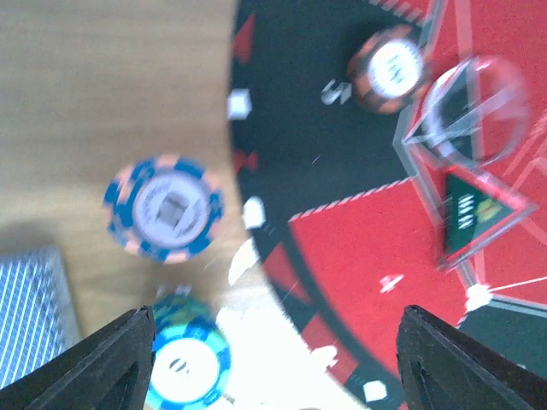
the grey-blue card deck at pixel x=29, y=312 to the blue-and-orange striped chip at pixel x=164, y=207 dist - 8.2 cm
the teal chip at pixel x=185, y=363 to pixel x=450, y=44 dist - 21.9 cm
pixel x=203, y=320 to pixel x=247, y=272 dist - 4.3 cm
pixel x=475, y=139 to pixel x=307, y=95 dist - 10.4 cm
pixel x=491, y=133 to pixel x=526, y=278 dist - 9.8 cm
